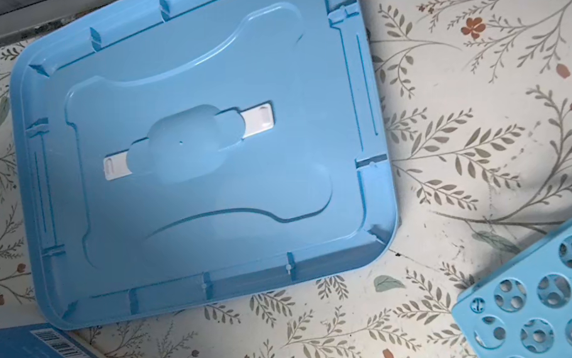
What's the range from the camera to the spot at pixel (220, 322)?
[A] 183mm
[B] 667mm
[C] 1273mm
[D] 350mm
[D] 350mm

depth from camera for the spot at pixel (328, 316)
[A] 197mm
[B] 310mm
[B] 310mm

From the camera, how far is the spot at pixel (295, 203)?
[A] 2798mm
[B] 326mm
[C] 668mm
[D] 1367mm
[B] 326mm

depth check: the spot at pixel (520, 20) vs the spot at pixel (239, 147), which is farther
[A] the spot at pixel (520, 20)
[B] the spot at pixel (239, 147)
[B] the spot at pixel (239, 147)

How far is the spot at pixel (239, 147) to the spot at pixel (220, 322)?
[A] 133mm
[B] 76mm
[A] 133mm

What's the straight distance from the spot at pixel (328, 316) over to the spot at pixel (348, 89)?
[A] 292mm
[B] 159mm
[B] 159mm

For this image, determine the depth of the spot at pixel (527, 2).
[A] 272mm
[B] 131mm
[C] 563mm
[A] 272mm

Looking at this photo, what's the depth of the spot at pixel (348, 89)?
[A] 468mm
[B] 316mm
[B] 316mm

